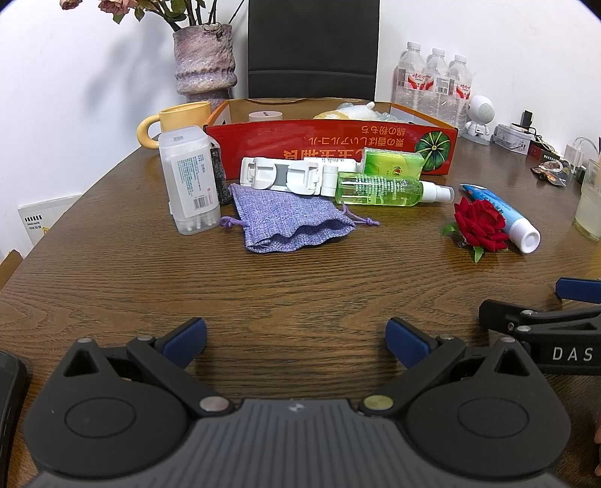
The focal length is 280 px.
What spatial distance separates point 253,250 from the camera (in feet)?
0.688

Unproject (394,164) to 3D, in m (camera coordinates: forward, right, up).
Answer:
(0.271, 0.100, 0.093)

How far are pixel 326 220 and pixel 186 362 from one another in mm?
144

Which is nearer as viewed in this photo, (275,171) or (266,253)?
(266,253)

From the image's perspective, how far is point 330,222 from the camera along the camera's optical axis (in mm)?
216

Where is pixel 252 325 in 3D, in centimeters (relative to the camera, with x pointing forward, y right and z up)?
(16.1, -2.7, -4.2)

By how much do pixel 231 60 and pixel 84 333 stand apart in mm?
556

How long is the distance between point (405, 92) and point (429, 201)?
442 mm

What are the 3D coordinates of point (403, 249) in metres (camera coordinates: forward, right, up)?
(0.219, 0.086, 0.003)

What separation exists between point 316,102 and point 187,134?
345 mm

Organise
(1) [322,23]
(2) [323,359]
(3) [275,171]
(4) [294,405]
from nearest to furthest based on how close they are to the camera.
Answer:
(4) [294,405], (2) [323,359], (3) [275,171], (1) [322,23]

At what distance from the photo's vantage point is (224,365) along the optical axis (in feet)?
0.456

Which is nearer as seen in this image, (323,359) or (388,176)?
(323,359)

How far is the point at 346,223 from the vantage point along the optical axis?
0.216m

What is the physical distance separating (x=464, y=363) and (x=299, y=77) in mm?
550

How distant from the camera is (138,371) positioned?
0.269 feet

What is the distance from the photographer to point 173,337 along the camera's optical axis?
10.6 cm

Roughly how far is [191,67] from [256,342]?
1.736ft

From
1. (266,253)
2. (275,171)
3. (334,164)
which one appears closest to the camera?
(266,253)

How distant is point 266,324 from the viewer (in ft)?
0.532

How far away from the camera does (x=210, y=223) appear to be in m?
0.238

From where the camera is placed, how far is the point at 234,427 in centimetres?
5.1

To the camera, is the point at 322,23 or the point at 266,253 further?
the point at 322,23
